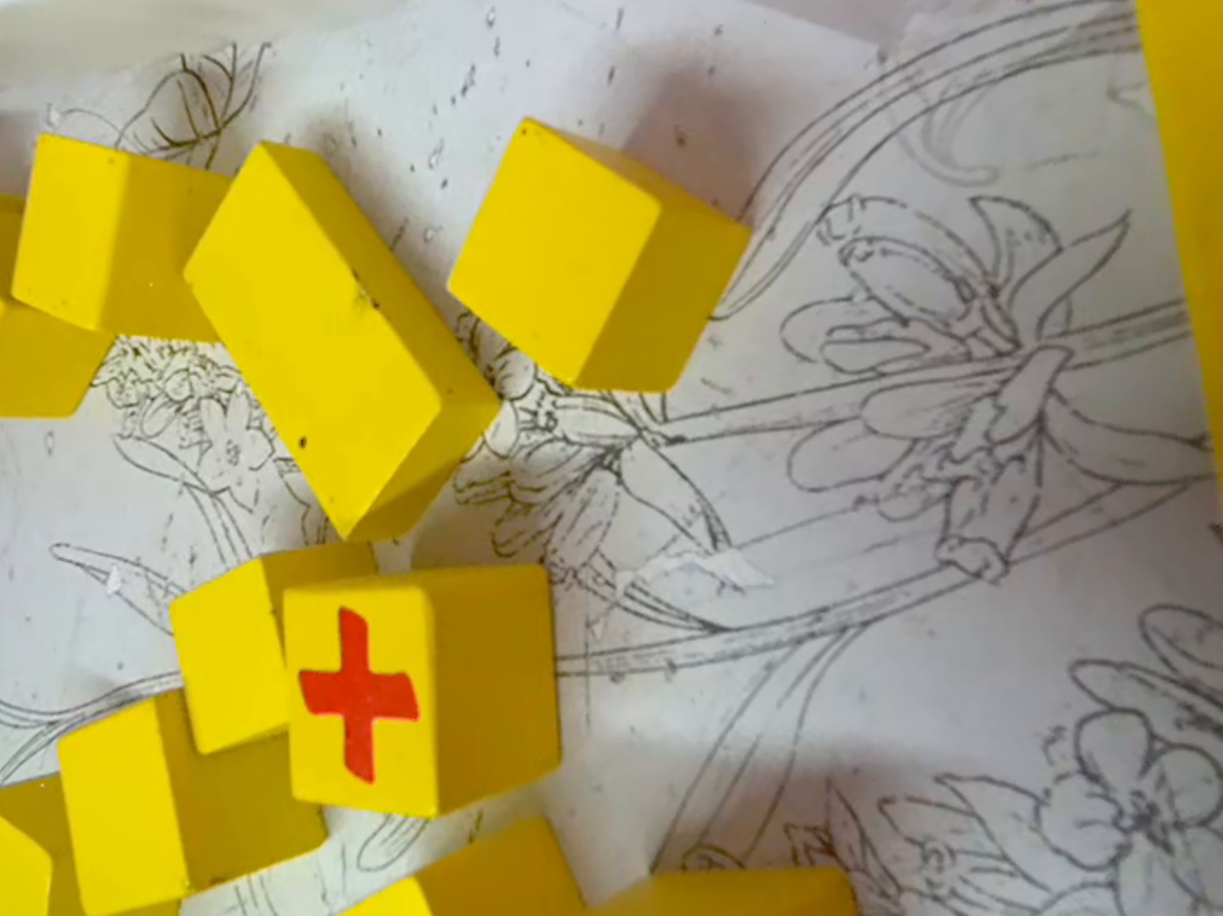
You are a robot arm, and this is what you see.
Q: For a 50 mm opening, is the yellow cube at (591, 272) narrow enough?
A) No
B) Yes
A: B
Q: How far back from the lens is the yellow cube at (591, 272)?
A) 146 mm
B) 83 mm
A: A
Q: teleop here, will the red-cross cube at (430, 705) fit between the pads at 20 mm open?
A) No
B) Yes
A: A
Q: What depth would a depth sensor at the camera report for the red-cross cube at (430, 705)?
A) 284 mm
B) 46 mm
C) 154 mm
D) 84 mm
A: C
